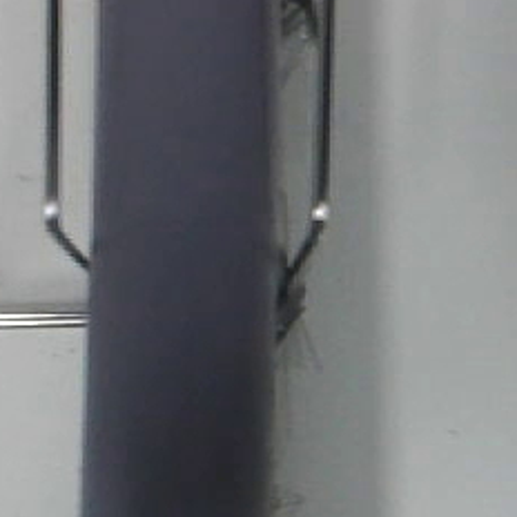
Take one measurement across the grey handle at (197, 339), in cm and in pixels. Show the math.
True size ≈ 2.7 cm
Edge pixels: (89, 337), (273, 341)
Size in pixels = √((273 - 89)² + (341 - 337)²) = 184 px
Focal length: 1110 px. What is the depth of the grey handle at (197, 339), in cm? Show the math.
Distance from the camera = focal length × true size / size in pixels = 1110 × 2.7 / 184 = 16.3 cm
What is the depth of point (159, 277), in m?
0.157
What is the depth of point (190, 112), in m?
0.160
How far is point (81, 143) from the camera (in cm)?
26.1
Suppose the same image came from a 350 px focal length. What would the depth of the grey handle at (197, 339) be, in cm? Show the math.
Distance from the camera = focal length × true size / size in pixels = 350 × 2.7 / 184 = 5.1 cm
